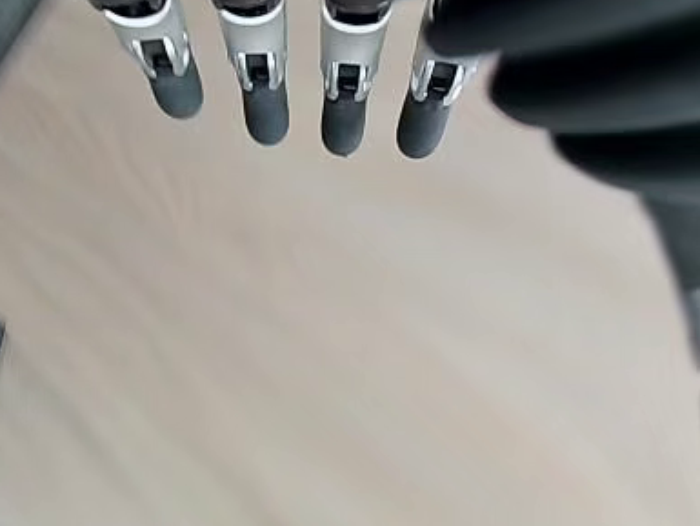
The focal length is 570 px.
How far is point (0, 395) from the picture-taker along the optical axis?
0.677 m

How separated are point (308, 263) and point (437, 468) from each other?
173mm

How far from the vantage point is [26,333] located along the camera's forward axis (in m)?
0.624

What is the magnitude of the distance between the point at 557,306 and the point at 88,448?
51.1 centimetres

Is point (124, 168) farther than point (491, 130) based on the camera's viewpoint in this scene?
Yes

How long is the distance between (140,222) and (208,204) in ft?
0.275

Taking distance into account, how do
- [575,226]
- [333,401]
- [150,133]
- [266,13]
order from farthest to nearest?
[150,133], [333,401], [575,226], [266,13]

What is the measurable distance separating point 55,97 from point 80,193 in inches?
4.27

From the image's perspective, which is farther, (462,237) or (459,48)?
(462,237)

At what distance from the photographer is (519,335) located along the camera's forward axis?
0.366 m

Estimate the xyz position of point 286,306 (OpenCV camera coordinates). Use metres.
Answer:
(-0.051, 0.034, 0.445)

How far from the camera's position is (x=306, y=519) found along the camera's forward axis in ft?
1.497

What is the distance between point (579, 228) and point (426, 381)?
13.8 centimetres

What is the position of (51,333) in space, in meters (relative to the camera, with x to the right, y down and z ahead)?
(-0.329, 0.078, 0.601)

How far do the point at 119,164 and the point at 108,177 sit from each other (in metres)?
0.019

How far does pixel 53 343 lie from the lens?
0.602 meters

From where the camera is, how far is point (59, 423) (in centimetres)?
62.2

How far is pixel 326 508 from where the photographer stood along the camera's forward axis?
1.459 feet

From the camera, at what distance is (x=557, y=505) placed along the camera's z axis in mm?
360

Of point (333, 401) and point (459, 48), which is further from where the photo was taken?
point (333, 401)

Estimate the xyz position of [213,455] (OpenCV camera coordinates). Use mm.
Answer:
(-125, 176, 505)

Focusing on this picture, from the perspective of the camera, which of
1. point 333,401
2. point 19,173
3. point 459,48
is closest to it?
point 459,48

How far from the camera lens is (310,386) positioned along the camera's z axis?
43.8 cm
